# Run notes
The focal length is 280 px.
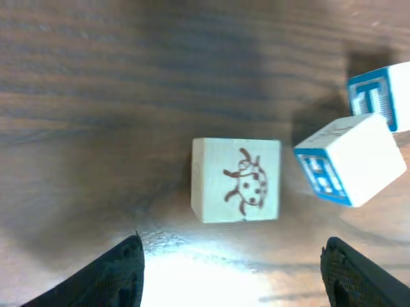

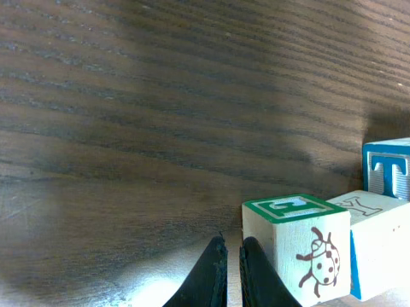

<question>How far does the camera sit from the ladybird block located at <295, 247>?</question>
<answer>83 millimeters</answer>
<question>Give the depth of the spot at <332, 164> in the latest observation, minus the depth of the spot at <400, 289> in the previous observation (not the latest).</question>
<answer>66 millimeters</answer>
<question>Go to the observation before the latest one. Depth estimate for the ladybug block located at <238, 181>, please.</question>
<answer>101 millimeters</answer>
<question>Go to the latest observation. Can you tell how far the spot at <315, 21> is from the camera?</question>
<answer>115 millimeters</answer>
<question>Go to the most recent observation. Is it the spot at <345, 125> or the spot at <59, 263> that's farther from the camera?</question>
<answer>the spot at <345, 125></answer>
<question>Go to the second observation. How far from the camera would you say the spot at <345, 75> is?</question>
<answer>121 millimeters</answer>
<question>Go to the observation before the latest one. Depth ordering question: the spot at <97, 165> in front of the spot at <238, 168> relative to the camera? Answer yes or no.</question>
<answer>no</answer>
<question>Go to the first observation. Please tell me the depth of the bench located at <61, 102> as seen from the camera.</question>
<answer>118 millimeters</answer>
